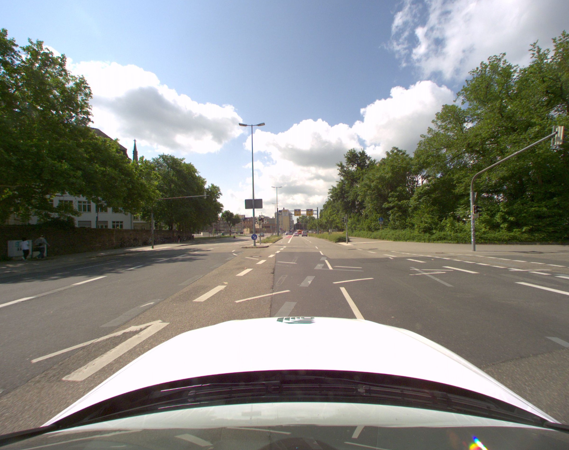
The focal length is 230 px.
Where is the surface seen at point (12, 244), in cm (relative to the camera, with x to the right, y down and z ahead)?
(-1822, 130, 1611)

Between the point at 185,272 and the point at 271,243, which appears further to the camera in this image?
the point at 271,243

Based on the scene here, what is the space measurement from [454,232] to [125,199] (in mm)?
31458

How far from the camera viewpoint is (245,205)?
23440 mm

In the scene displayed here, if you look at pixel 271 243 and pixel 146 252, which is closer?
pixel 146 252

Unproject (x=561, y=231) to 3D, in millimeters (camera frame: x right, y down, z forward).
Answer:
(21810, 504, 17321)

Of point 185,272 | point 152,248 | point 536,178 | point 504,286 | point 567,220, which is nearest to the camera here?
point 504,286

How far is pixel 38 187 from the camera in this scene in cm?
1819

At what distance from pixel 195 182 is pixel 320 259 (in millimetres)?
45202

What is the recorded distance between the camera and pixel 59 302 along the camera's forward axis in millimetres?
5593

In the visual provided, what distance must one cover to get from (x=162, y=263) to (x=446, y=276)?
1290 cm

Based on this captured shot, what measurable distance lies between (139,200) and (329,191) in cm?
3608

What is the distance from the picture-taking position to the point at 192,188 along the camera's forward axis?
45.9m

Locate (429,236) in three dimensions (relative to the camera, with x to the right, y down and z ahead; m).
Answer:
(14.38, 1.16, 22.29)

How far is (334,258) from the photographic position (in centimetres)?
1225

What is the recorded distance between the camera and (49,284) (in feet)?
26.4

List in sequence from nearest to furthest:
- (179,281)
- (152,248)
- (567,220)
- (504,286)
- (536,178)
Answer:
(504,286) < (179,281) < (567,220) < (536,178) < (152,248)

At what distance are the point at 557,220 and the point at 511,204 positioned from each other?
325 cm

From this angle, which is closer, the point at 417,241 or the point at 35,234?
the point at 35,234

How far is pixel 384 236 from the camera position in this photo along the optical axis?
29.7 m

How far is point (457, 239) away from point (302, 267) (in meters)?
18.7

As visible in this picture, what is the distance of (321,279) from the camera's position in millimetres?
7099

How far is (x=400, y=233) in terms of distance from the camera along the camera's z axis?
25.8 meters
